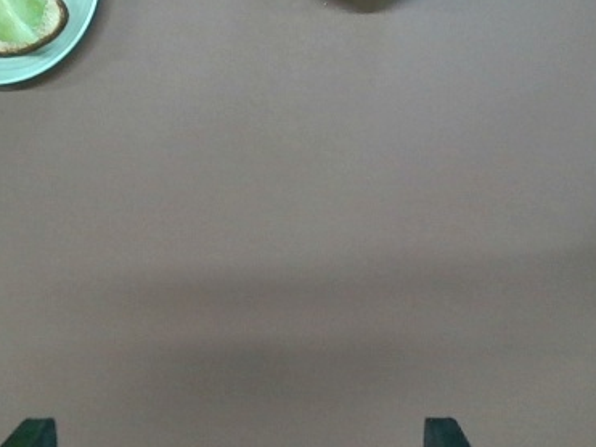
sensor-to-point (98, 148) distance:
0.569 m
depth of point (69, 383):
0.600 m
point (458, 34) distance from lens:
0.560 m
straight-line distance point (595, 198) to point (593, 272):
0.070 m
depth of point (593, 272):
0.594 m
